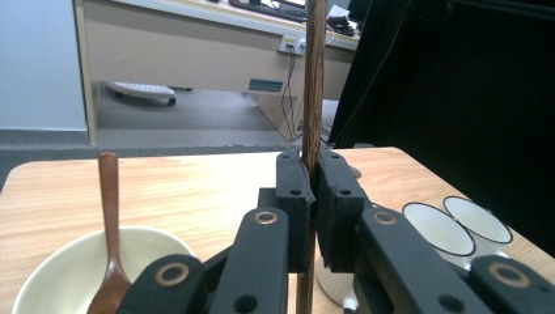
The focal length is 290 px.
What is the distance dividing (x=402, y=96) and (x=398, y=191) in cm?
121.0

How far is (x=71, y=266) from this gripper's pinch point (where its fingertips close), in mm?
230

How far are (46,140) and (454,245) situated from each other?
161.1cm

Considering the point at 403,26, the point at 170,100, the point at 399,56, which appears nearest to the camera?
the point at 403,26

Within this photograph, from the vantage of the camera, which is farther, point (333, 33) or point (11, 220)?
point (333, 33)

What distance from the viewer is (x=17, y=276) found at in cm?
26.4

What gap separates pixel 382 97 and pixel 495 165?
64.8cm

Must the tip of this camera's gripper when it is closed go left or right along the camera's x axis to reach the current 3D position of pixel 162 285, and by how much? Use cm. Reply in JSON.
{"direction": "left", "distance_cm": 3.1}

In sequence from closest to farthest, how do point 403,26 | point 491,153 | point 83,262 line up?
point 83,262 < point 491,153 < point 403,26

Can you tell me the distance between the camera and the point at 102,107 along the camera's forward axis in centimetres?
170.1

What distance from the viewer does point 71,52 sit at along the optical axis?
1169 mm

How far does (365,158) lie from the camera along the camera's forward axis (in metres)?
0.667

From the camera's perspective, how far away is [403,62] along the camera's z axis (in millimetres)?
1515

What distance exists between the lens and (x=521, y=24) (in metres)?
1.110

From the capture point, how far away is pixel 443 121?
1404mm

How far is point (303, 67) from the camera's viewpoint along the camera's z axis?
1681 mm

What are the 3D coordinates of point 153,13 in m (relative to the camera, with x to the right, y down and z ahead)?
(-0.547, -0.628, 1.237)

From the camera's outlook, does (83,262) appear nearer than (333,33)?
Yes

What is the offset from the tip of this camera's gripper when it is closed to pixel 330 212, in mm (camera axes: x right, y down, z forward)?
(5, 8, -33)

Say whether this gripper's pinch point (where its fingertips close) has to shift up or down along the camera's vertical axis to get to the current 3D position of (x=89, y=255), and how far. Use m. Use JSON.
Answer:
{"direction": "down", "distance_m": 0.078}

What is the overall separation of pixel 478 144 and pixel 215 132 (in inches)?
55.10

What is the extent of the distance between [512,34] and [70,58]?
5.962 feet

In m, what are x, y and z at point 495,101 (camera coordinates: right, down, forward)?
(0.920, -0.235, 1.194)

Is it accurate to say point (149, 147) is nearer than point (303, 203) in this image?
No

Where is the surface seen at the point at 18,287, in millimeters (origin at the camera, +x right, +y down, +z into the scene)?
(-236, 119, 258)

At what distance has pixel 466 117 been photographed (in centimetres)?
130.0

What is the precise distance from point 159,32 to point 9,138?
80.3 centimetres
